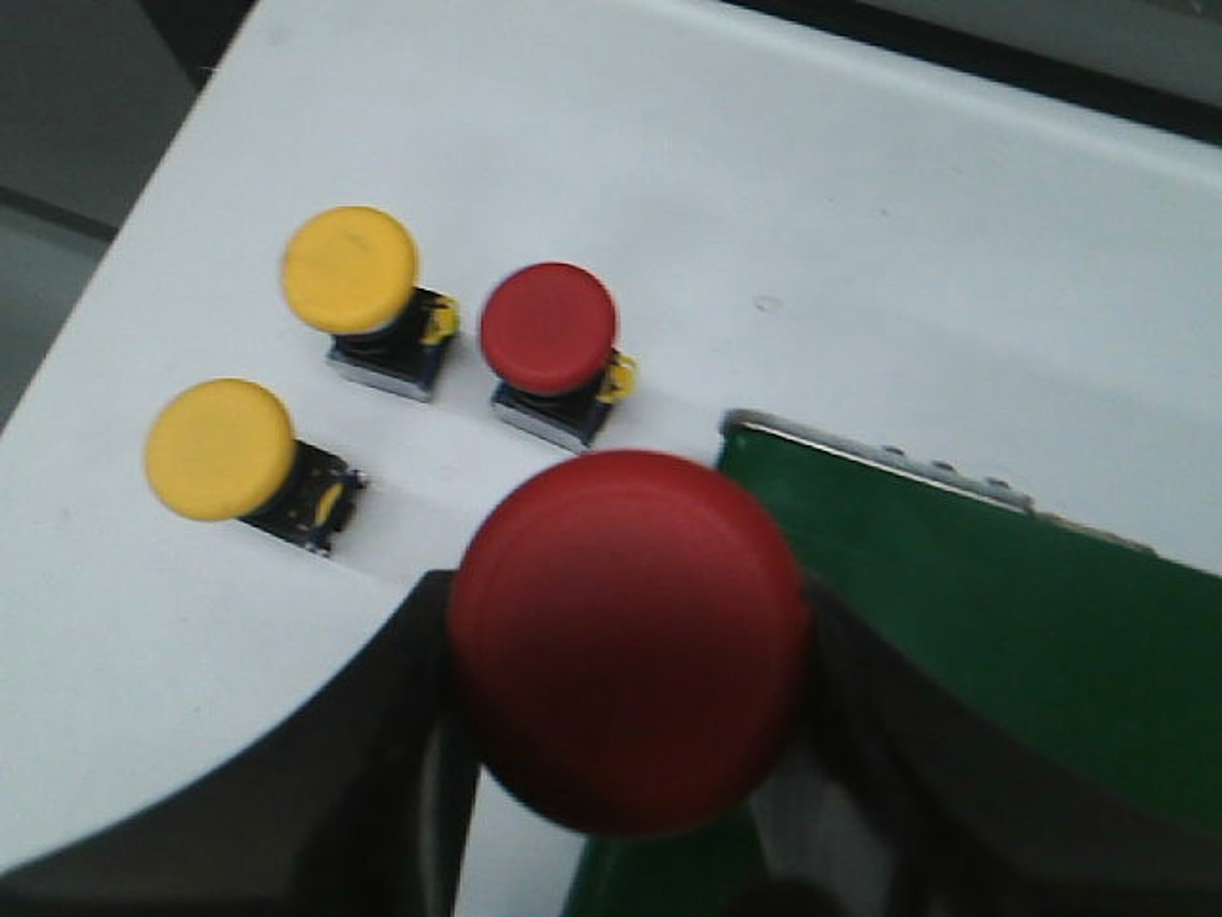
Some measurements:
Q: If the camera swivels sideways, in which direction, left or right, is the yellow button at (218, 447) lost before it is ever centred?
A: right
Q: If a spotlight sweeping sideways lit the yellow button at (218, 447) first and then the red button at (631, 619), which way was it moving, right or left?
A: right
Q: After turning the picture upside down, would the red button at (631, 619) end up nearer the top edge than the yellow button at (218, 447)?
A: yes
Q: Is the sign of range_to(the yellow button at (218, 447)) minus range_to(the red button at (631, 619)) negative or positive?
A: positive
